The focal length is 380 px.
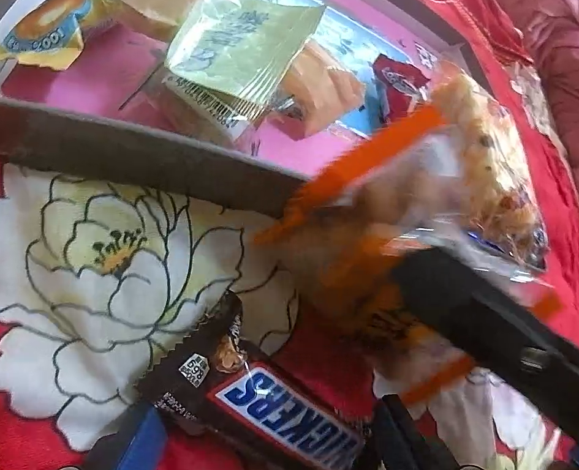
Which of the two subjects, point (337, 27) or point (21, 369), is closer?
point (21, 369)

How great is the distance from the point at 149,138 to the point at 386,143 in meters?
0.061

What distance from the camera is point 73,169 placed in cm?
9.8

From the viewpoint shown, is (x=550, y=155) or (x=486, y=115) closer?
(x=486, y=115)

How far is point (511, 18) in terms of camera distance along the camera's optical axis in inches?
22.91

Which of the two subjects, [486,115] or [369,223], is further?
[486,115]

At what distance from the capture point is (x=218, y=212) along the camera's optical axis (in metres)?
0.122

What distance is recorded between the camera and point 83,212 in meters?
0.098

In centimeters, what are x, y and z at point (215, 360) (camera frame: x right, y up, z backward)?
(-2.0, -3.4, -9.9)

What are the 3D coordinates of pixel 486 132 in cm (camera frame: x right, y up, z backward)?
(9.0, 5.1, -15.4)

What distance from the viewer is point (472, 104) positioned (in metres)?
0.162

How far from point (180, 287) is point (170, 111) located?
57 millimetres

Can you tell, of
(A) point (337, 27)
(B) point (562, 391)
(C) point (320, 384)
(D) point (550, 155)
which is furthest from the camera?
(D) point (550, 155)

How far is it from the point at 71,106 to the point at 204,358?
95 mm

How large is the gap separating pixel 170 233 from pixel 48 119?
0.168 feet

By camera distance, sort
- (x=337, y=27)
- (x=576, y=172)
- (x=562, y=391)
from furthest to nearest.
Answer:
(x=576, y=172) > (x=337, y=27) > (x=562, y=391)

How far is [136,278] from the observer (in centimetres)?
10.4

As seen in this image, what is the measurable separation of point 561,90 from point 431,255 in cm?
79.6

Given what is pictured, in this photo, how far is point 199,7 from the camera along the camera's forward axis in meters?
0.107

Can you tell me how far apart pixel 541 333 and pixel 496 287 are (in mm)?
16

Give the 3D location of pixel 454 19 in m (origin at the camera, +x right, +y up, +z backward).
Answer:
(0.192, 0.263, -0.366)

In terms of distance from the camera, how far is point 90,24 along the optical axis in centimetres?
10.1

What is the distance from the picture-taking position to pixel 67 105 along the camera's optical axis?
108mm
